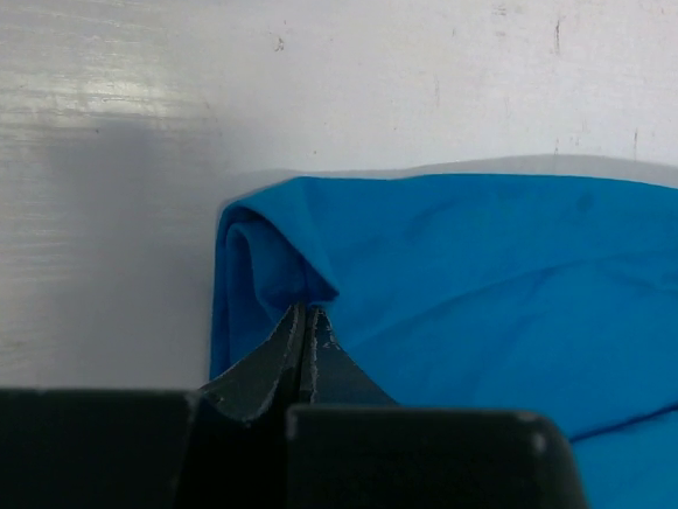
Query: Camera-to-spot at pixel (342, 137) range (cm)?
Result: 18.5 cm
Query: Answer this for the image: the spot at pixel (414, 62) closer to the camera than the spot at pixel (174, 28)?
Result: no
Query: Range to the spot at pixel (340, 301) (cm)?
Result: 19.0 cm
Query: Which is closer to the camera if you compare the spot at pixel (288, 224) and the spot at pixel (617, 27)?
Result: the spot at pixel (288, 224)
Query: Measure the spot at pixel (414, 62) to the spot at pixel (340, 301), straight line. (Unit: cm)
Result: 10.5 cm
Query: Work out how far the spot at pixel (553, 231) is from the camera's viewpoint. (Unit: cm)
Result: 23.7 cm
